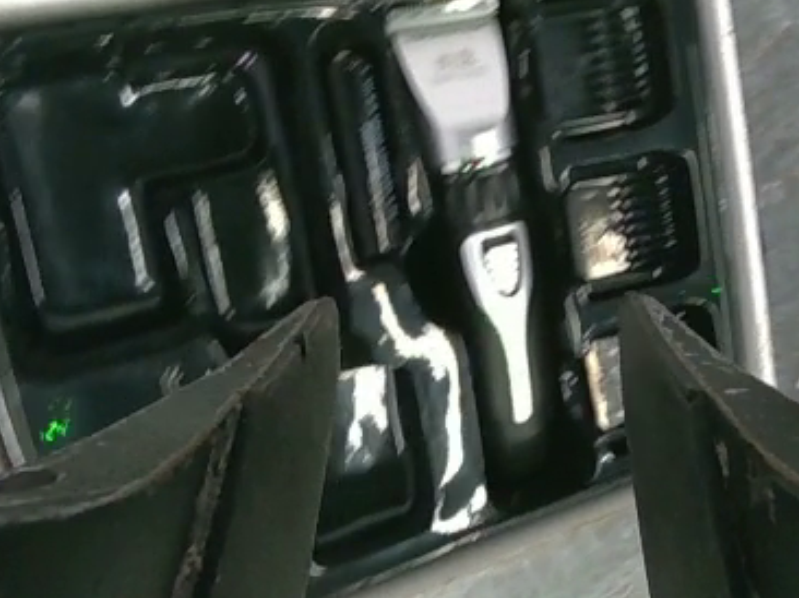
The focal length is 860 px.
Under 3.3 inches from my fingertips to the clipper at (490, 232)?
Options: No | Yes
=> No
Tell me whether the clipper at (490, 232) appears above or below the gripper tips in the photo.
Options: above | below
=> above
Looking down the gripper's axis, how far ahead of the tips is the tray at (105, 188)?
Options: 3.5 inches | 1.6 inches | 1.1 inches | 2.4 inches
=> 3.5 inches
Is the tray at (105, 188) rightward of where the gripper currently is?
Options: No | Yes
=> No
